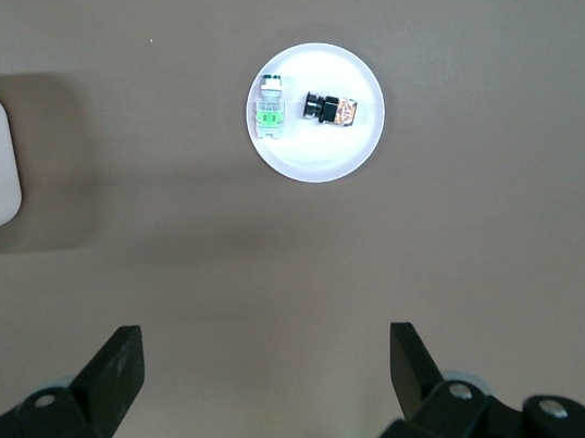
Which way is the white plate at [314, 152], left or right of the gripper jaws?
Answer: With respect to the fingers, the white plate at [314, 152] is located on the right.
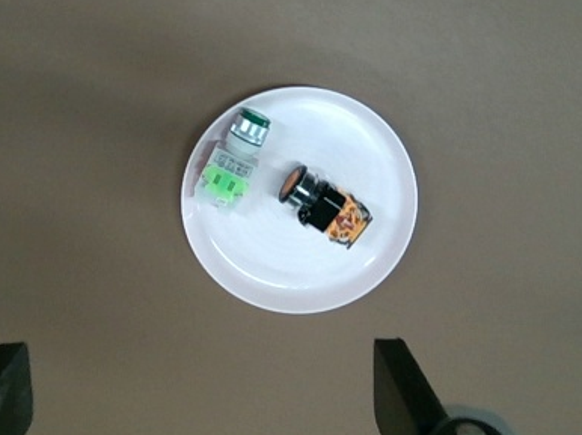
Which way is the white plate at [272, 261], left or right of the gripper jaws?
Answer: With respect to the fingers, the white plate at [272, 261] is located on the right.
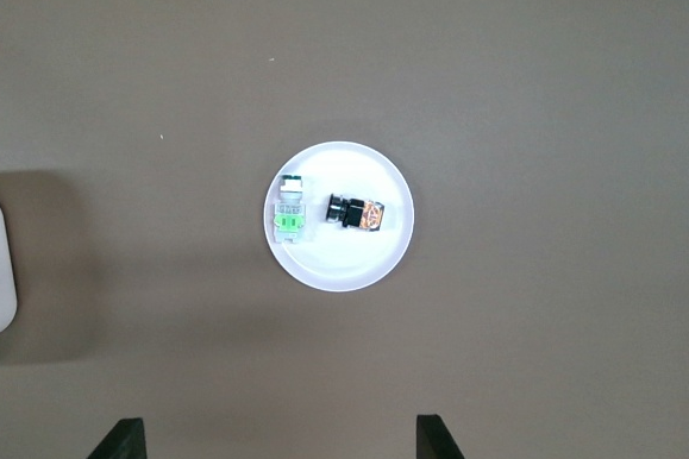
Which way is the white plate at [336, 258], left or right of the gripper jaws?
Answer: With respect to the fingers, the white plate at [336, 258] is located on the right.
